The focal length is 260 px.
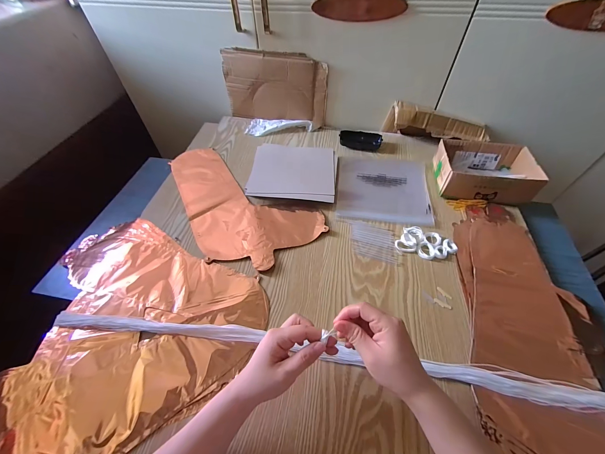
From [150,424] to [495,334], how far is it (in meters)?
0.510

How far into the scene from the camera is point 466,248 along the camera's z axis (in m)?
0.499

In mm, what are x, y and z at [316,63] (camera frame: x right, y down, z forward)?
(35, -407, 648)

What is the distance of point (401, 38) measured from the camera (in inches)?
23.68

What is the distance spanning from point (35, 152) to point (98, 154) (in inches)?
6.30

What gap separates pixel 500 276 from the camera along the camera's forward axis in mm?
457

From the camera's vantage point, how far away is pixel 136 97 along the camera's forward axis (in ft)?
2.971

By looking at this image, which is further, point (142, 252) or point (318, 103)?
point (318, 103)

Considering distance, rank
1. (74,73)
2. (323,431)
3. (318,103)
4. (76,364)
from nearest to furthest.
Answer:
(323,431) < (76,364) < (318,103) < (74,73)

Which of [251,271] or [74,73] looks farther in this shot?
[74,73]

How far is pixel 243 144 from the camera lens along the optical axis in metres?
0.715

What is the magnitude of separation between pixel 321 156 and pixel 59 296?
23.52 inches

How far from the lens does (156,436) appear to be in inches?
13.23

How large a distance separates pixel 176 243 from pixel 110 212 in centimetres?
22.5

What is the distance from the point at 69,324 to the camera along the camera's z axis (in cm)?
42.2

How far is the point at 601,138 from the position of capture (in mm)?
678

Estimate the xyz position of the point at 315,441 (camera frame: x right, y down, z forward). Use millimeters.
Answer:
(17, 272, 331)

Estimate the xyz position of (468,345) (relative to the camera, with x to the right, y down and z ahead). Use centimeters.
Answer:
(25.2, 18.0, 39.6)

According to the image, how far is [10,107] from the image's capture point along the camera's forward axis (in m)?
0.723

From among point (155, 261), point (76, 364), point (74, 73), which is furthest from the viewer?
point (74, 73)

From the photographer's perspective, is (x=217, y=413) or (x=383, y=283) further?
(x=383, y=283)

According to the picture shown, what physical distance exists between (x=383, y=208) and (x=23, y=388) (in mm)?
660

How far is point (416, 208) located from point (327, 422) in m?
0.427
